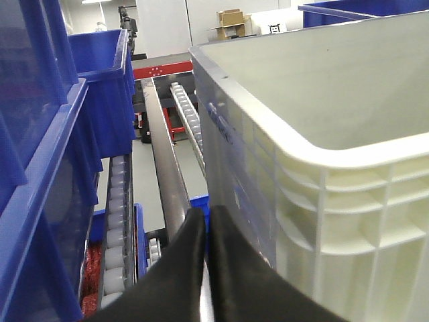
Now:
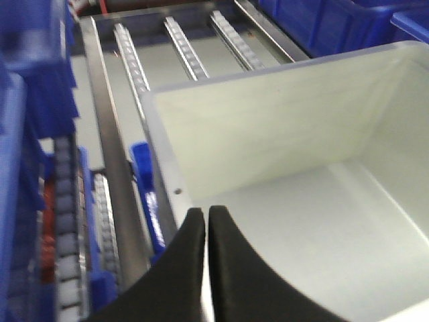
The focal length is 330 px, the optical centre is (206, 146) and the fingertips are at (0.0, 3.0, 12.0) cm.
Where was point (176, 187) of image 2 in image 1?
[223, 76]
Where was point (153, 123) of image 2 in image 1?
[201, 59]
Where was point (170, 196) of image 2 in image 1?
[219, 83]
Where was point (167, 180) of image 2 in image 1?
[213, 75]
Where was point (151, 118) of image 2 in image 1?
[199, 57]
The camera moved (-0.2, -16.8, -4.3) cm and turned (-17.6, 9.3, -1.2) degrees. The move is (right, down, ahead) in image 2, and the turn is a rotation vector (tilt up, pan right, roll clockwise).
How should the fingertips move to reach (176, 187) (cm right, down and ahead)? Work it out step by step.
Same point in image 1: (223, 76)
Lens distortion: small
Without the rotation = (223, 76) rotated by (17.6, -9.3, 1.2) degrees = (170, -42)
Shift in y = -42 - 187 = -229 px
Pixels from centre = -42 - 146 = -188 px
Depth = (focal length * move down - pixels from centre * move ahead) / shift = (330 * (-16.8) - (-188) * (-4.3)) / (-229) = (-5544 - 808.4) / (-229) = -6352.4 / (-229) = 27.7 cm
Right of the camera = (x - centre x) * depth / focal length = (176 - 206) * 27.7 / 330 = -2.5 cm
Down from the camera = (y - centre y) * depth / focal length = (187 - 146) * 27.7 / 330 = 3.4 cm
From the fingertips = (right, down, depth) - fingertips = (-2.5, 3.4, 27.7) - (0.0, 3.0, 12.0) = (-2.5, 0.4, 15.7) cm
Between the fingers? no
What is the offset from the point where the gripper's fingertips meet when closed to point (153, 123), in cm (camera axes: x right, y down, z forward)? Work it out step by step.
Same point in image 1: (201, 59)
Lens distortion: small
Without the rotation = (201, 59) rotated by (17.6, -9.3, 1.2) degrees = (145, -67)
Shift in y = -67 - 123 = -190 px
Pixels from centre = -67 - 146 = -213 px
Depth = (focal length * move down - pixels from centre * move ahead) / shift = (330 * (-16.8) - (-213) * (-4.3)) / (-190) = (-5544 - 915.9) / (-190) = -6459.9 / (-190) = 34.0 cm
Right of the camera = (x - centre x) * depth / focal length = (153 - 206) * 34.0 / 330 = -5.5 cm
Down from the camera = (y - centre y) * depth / focal length = (123 - 146) * 34.0 / 330 = -2.4 cm
From the fingertips = (right, down, depth) - fingertips = (-5.5, -2.4, 34.0) - (0.0, 3.0, 12.0) = (-5.5, -5.4, 22.0) cm
Between the fingers? no
